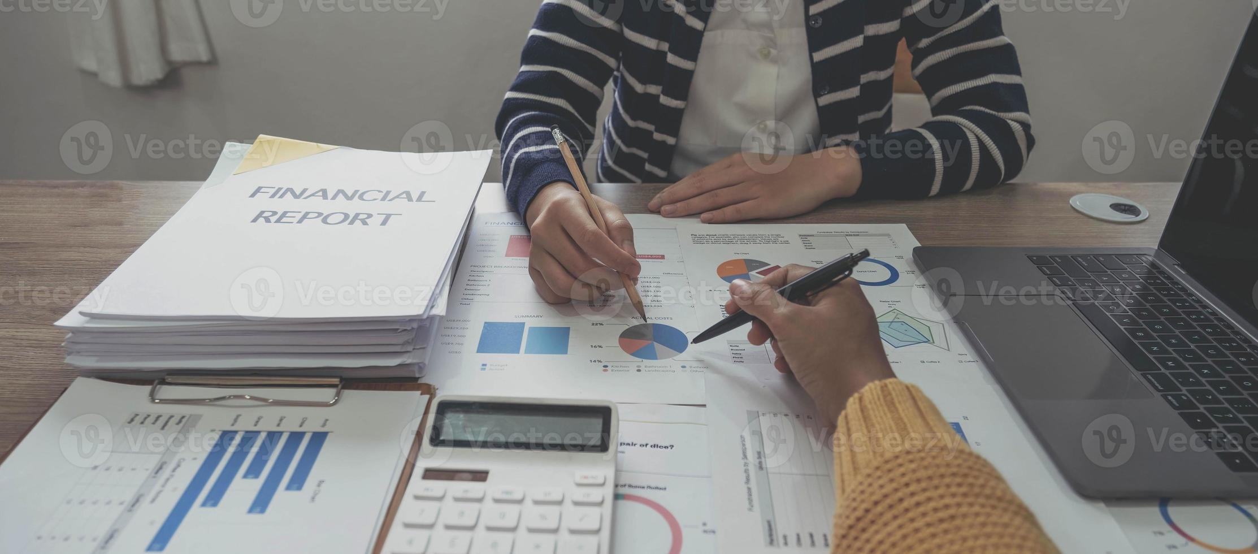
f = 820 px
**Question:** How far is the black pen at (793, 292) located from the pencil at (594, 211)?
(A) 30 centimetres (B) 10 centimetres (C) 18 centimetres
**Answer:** C

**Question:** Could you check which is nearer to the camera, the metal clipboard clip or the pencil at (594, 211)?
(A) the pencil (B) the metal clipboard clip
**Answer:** B

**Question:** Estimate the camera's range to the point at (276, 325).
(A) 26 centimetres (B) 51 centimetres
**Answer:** B

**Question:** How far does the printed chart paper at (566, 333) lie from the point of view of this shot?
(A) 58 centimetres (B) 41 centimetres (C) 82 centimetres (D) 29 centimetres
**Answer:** A

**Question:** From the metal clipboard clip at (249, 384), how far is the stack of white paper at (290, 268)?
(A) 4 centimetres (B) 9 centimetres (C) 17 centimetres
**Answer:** B

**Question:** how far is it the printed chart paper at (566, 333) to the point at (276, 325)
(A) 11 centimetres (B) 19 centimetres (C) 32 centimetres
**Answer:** B

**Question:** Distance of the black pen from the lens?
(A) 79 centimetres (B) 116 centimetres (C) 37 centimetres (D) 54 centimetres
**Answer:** D

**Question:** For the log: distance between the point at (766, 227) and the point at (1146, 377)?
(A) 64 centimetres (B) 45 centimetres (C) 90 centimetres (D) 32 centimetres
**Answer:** D

